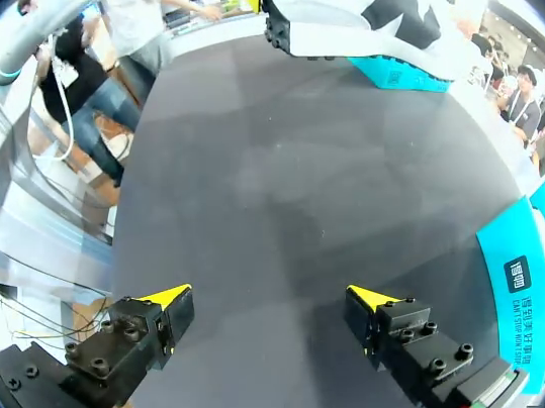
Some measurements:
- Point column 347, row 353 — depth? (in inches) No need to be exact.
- 8 inches.
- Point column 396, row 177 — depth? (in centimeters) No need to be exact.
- 32 centimeters.
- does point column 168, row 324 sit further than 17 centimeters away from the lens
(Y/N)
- N.
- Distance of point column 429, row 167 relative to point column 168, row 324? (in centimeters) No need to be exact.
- 44 centimeters.
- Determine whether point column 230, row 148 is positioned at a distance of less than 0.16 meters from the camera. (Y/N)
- N.
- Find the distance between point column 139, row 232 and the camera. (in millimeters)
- 313 millimeters.
